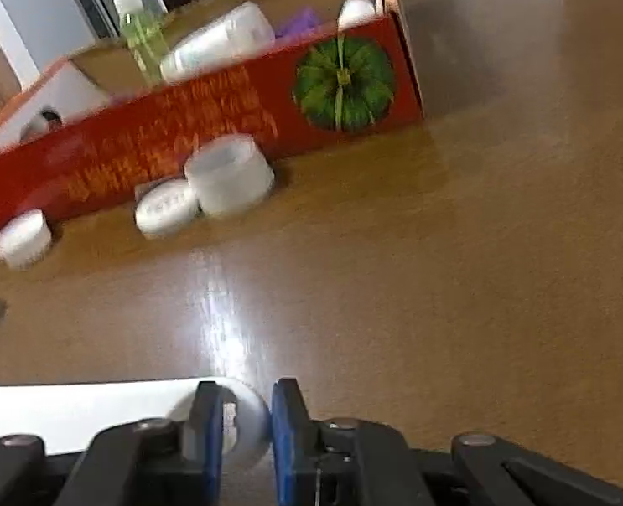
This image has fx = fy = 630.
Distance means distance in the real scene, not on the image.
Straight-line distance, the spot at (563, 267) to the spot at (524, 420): 0.071 m.
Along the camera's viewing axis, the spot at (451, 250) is 0.260 m out.
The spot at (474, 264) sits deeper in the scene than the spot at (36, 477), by 0.164 m.
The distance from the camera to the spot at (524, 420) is 0.185 m.
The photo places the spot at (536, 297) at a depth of 0.223 m.
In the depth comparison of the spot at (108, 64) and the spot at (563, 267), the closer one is the spot at (563, 267).
